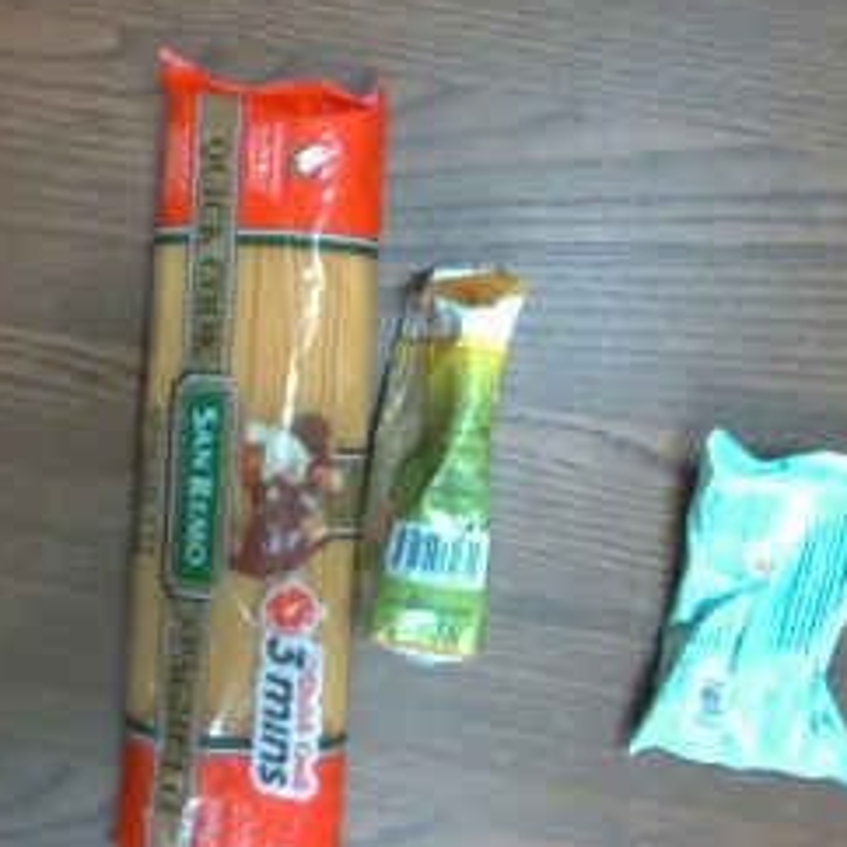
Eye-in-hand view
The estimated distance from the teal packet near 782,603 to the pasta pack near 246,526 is 8 inches.
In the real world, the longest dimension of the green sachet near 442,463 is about 5 inches.
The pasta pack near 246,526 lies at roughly 16 inches from the camera.
